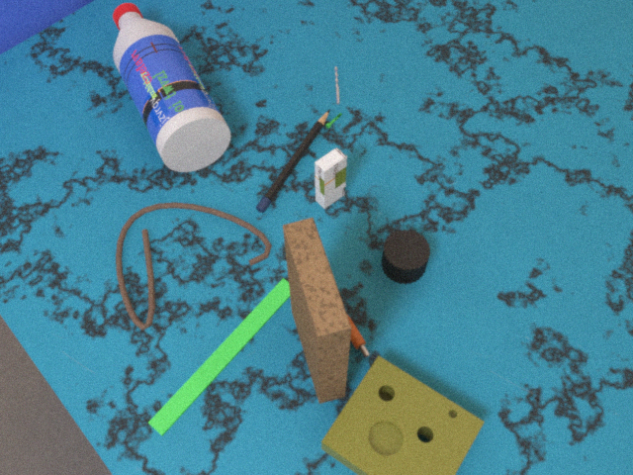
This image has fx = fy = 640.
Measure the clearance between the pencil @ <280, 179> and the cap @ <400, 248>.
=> ~11.5 cm.
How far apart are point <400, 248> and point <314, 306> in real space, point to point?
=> ~17.3 cm.
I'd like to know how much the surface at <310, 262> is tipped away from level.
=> ~0°.
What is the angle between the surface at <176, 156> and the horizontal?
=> ~90°.
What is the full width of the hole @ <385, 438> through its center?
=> ~2.5 cm.
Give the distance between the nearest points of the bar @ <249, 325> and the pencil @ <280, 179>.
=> ~7.1 cm.
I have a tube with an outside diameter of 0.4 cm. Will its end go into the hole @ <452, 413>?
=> Yes.
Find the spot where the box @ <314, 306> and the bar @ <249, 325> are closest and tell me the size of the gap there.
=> ~1.1 cm.
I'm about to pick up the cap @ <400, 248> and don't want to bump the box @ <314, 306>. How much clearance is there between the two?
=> ~6.8 cm.
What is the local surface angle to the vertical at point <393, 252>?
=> ~90°.
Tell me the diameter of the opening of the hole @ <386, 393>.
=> ~1.2 cm.
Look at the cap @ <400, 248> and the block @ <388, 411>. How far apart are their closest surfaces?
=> ~7.7 cm.
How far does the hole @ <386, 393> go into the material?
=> ~1.6 cm.
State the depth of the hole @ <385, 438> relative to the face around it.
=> ~0.5 cm.
